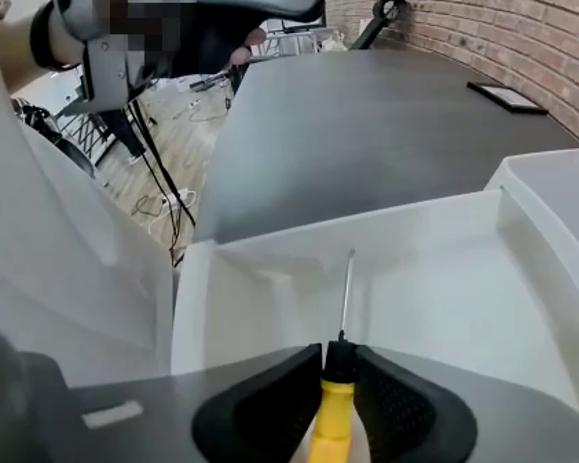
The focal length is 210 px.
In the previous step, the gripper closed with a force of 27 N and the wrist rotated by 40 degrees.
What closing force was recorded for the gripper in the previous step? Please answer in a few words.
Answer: 27 N
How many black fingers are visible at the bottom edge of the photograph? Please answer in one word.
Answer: Two
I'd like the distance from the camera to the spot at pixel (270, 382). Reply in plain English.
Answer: From the lens, the spot at pixel (270, 382) is about 2.6 in away.
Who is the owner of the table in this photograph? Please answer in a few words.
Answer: The photograph cannot show this.
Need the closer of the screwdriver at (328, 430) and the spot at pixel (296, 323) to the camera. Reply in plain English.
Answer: Of the screwdriver at (328, 430) and the spot at pixel (296, 323), the lower depth value goes to the screwdriver at (328, 430).
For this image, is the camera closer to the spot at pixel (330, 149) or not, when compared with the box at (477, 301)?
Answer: no
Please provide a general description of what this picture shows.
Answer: A gripper holds a screwdriver with a yellow handle over a white tray, with a dark tabletop and a brick wall beyond it.
